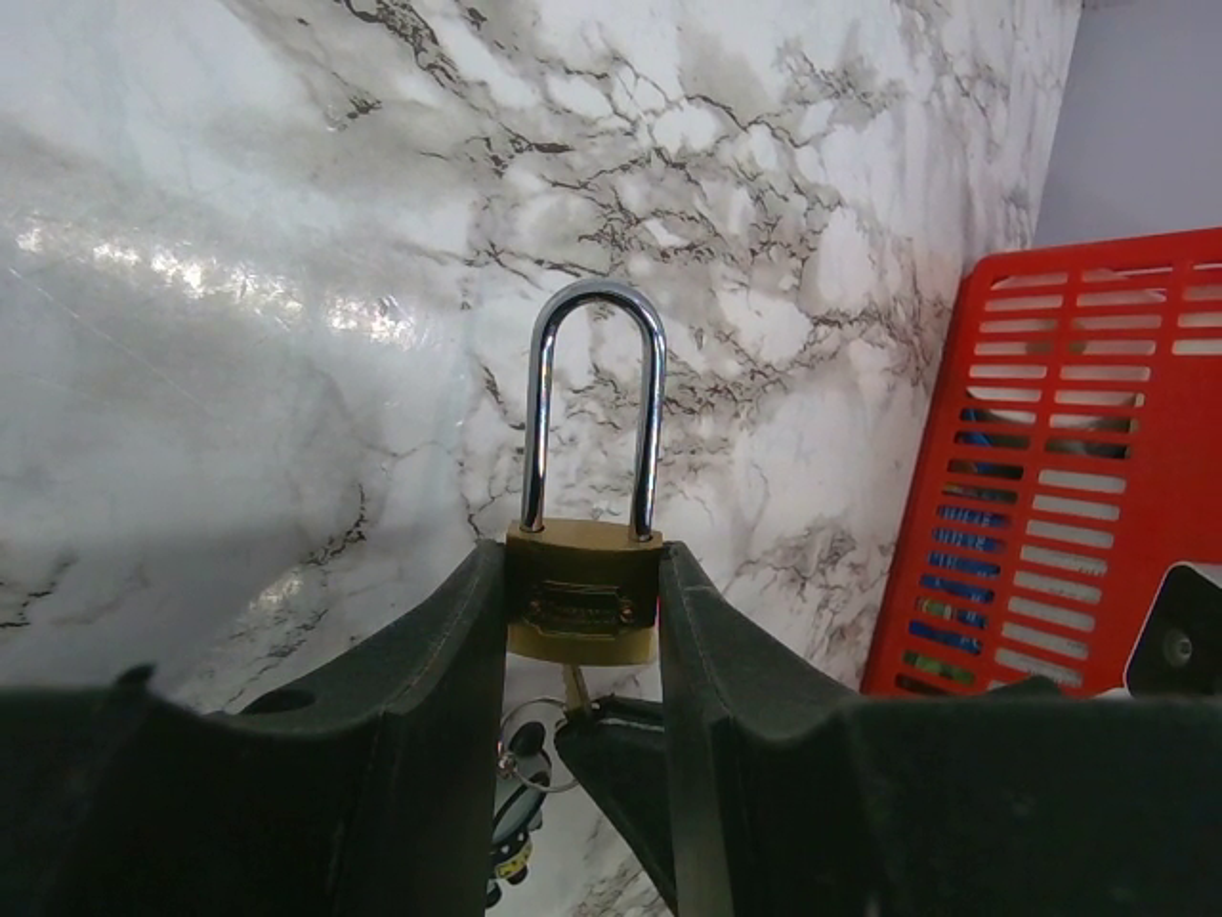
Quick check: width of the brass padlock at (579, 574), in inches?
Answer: 1.0 in
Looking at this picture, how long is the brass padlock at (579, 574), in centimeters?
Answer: 7.2 cm
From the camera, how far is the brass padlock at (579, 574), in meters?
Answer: 0.140 m
